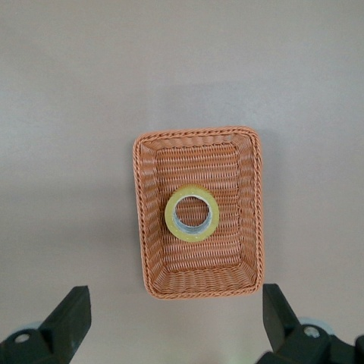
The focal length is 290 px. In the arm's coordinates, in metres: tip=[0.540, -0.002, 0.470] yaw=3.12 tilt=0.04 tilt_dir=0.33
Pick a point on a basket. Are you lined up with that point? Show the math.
Basket: pixel (198, 132)
Where the gripper would land: (196, 183)
Error right in the image: about 0.005 m
Error up in the image: about 0.103 m
Image right, in the arm's axes = (cos(yaw), sin(yaw)) = (cos(3.12), sin(3.12)) = (-1.000, 0.022)
Image up, in the arm's axes = (-sin(yaw), cos(yaw)) = (-0.022, -1.000)
Move = error right * image right + error up * image up = 0.005 * (-1.000, 0.022) + 0.103 * (-0.022, -1.000) = (-0.007, -0.103) m
Target = tip + move = (0.540, -0.002) + (-0.007, -0.103) = (0.533, -0.105) m
Length of the move = sqrt((-0.007)^2 + (-0.103)^2) = 0.103 m
Lined up (within 0.02 m)? 0.103 >= 0.02, so no
